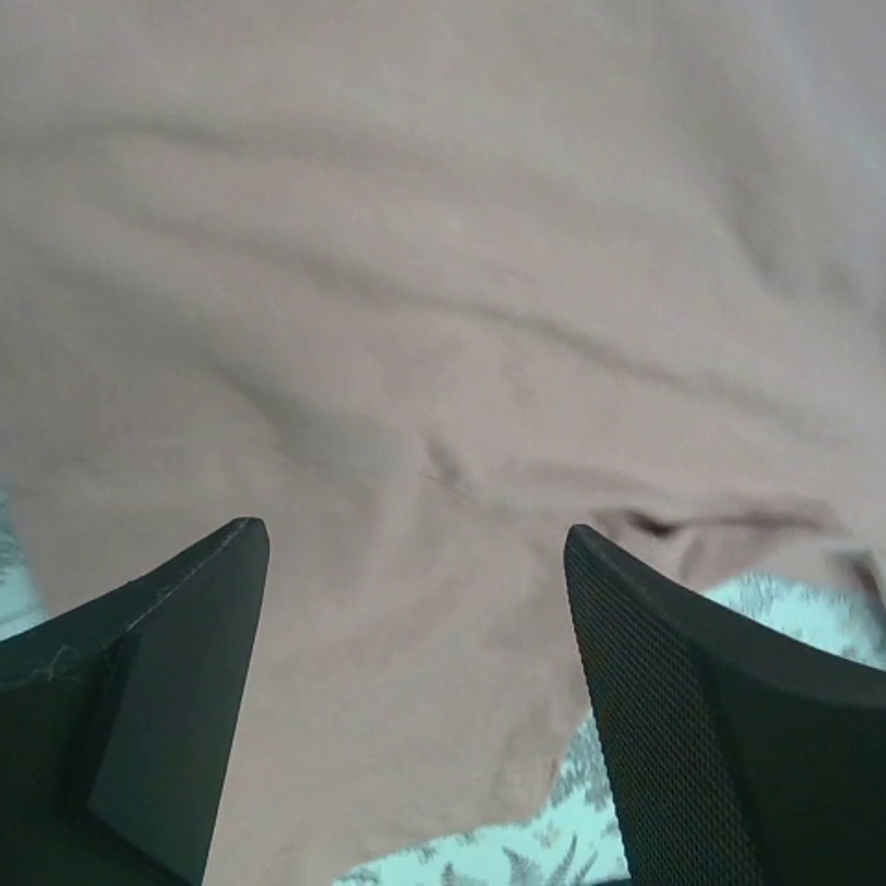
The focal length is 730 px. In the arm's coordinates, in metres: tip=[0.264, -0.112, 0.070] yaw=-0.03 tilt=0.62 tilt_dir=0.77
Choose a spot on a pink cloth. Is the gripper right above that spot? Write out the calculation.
Pink cloth: at (419, 285)
Going straight down, the gripper lands at: (316, 434)
Offset right in the picture: about 0.030 m
Offset up in the picture: about 0.038 m
Picture right, in the arm's axes = (cos(yaw), sin(yaw)) = (cos(-0.03), sin(-0.03)) = (1.000, -0.030)
Picture up, in the arm's axes = (-sin(yaw), cos(yaw)) = (0.030, 1.000)
Move = offset right * picture right + offset up * picture up = 0.030 * (1.000, -0.030) + 0.038 * (0.030, 1.000) = (0.031, 0.037) m
Target = tip + move = (0.264, -0.112) + (0.031, 0.037) = (0.295, -0.075) m
Length of the move = sqrt(0.031^2 + 0.037^2) = 0.048 m
Lined up (within 0.02 m)? 0.048 >= 0.02, so no
